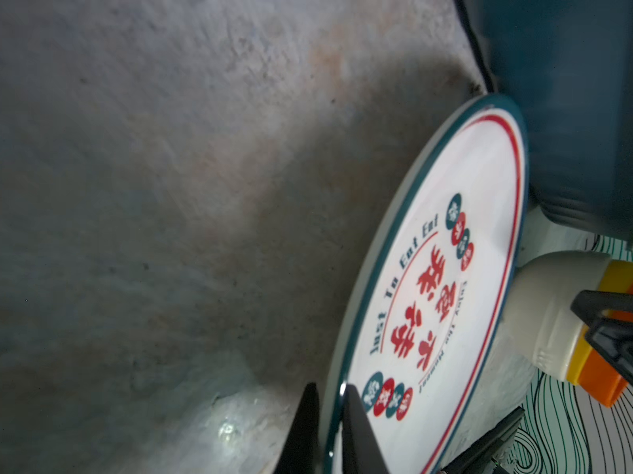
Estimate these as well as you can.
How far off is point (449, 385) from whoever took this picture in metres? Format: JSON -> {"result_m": 0.189}
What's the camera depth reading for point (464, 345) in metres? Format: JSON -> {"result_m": 0.192}
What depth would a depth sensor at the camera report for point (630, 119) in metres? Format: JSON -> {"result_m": 0.104}
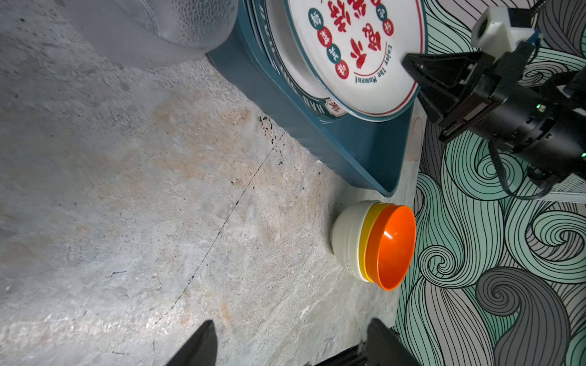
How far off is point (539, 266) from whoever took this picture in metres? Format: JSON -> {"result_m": 0.590}
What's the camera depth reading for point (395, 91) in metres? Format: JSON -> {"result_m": 0.277}
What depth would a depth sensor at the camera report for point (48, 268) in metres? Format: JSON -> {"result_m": 0.133}
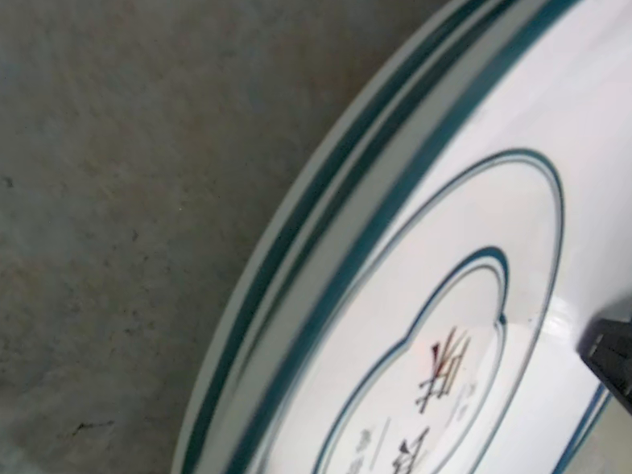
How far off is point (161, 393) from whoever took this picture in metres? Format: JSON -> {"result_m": 0.111}
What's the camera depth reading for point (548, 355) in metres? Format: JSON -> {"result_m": 0.195}
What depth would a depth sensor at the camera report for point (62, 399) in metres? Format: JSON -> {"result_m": 0.094}
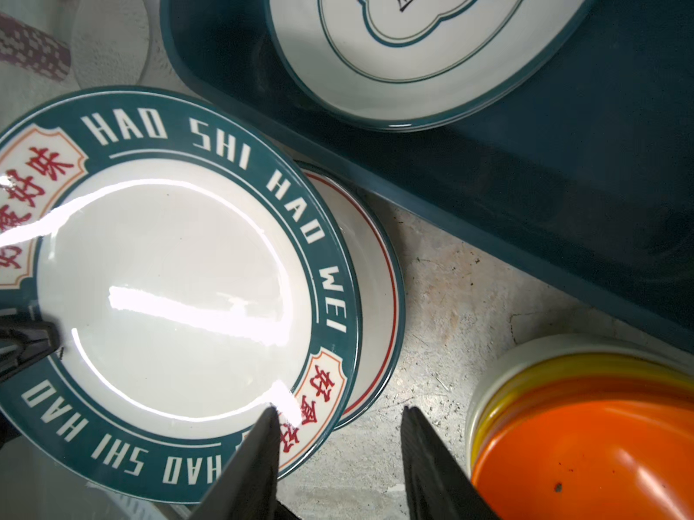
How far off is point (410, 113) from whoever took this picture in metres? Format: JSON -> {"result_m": 0.166}
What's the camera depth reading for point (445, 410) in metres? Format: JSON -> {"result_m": 0.215}
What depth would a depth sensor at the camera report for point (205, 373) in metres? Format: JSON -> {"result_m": 0.166}
